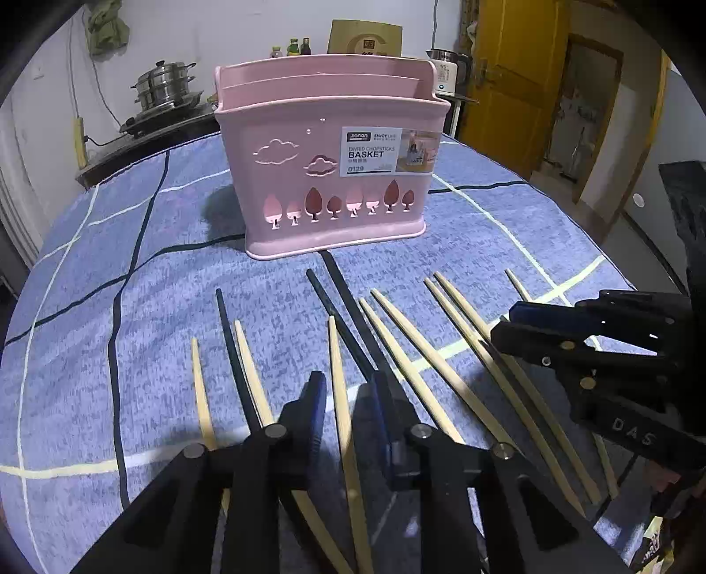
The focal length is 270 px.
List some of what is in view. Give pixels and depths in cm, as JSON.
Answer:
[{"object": "pink basket", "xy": [287, 123], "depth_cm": 12.0}, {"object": "blue checked cloth", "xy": [132, 309], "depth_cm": 14.8}]

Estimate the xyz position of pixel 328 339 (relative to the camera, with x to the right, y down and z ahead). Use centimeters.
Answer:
(-1.2, 1.7, 14.8)

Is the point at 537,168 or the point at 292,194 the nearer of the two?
the point at 292,194

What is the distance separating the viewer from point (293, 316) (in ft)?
0.512

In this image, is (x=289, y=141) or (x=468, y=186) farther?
(x=468, y=186)

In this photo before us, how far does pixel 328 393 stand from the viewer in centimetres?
13.0

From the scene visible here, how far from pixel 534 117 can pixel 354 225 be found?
6.283 ft

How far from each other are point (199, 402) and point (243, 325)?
0.173 feet

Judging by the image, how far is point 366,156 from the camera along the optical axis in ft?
0.488

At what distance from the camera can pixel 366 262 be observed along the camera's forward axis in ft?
0.607

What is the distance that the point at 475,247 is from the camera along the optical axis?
201 mm

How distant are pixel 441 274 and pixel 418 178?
0.071m

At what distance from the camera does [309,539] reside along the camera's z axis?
0.280 feet

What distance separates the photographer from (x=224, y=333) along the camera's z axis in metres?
0.147

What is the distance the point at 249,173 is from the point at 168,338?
11.2 centimetres

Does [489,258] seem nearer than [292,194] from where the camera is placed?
No

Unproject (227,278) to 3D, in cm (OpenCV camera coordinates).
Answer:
(-8.4, -2.1, 17.2)

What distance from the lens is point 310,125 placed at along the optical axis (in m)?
0.124
